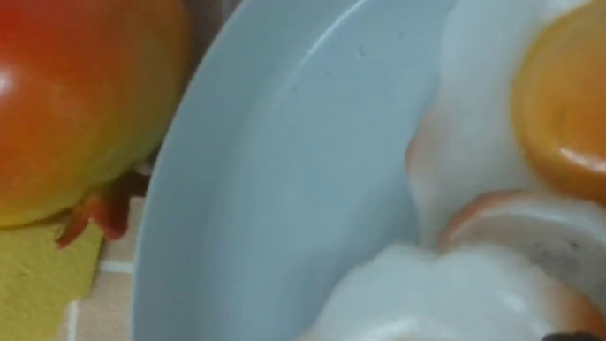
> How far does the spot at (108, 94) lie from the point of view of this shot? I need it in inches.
6.5 in
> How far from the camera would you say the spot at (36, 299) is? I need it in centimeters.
21.0 cm
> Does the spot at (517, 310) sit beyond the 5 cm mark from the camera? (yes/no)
yes
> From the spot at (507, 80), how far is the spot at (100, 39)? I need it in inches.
3.2 in
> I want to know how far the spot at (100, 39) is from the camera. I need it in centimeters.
16.3 cm
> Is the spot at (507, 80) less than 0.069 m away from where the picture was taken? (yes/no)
no
